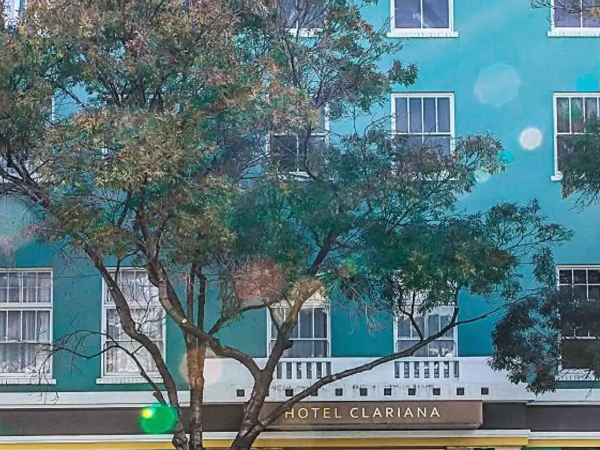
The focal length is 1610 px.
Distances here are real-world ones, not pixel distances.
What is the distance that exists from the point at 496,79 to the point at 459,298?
4.67 meters

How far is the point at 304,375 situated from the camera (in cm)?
3138

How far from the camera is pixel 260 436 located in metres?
31.9

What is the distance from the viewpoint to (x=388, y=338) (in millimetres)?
32663

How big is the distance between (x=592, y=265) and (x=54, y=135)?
12840 millimetres

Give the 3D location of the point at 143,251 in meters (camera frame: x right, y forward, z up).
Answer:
(-2.55, 26.45, -0.42)

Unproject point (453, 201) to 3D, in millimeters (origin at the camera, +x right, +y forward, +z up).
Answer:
(2576, 26937, 395)

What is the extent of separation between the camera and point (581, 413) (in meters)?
32.3

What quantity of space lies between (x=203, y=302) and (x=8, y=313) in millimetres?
5976

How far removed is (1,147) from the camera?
26.5 meters

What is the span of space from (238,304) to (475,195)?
8045 millimetres

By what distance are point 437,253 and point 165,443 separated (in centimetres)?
854

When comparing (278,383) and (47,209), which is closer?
(47,209)

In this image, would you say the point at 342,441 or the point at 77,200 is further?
the point at 342,441

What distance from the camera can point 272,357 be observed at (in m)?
27.8

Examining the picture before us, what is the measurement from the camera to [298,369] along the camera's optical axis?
31.4 meters

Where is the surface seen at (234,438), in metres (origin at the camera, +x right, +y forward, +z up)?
(-1.21, 30.34, -3.98)

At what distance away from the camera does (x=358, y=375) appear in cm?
3154

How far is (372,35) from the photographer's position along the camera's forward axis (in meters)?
27.9

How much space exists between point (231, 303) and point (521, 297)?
7657 millimetres

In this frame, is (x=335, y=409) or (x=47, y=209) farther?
(x=335, y=409)
